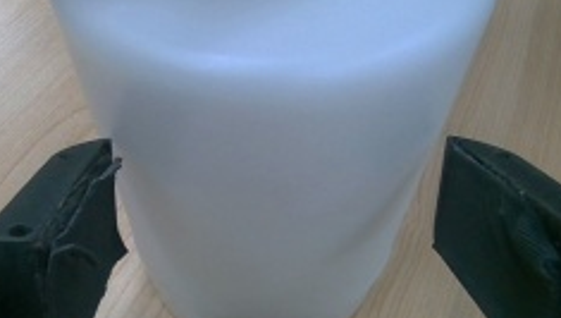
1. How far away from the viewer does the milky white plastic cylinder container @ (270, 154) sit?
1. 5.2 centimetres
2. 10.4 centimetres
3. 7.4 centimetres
3
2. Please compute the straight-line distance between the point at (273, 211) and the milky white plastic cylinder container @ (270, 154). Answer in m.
0.016 metres
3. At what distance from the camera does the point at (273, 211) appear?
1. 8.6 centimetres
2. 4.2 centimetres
1
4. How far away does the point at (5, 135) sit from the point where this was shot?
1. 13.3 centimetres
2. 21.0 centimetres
2
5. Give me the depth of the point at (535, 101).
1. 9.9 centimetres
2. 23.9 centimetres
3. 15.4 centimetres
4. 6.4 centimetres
2
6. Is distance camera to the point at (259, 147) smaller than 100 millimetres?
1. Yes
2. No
1
